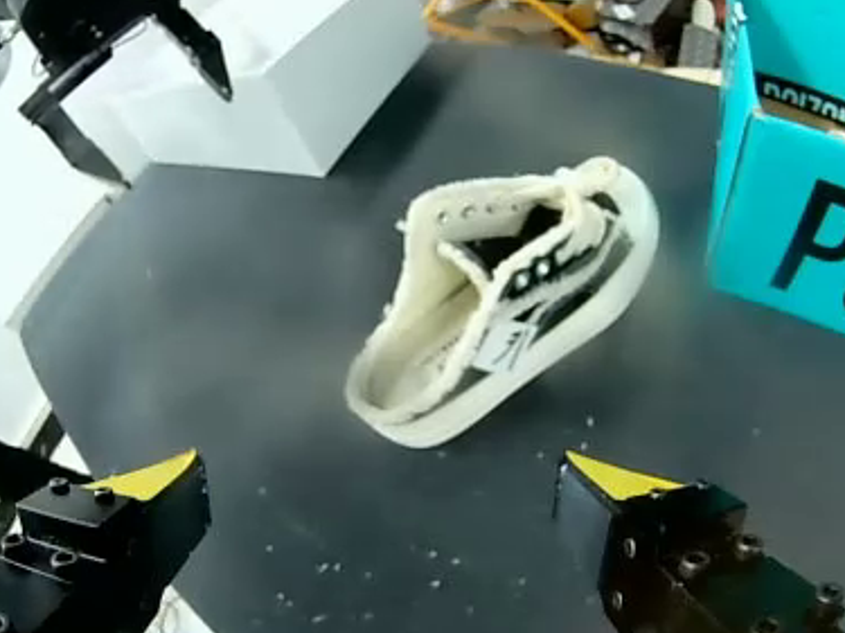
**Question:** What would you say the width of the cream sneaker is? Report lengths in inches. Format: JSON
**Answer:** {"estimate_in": 5.4}

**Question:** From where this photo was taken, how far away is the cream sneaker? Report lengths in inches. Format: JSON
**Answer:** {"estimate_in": 10.0}

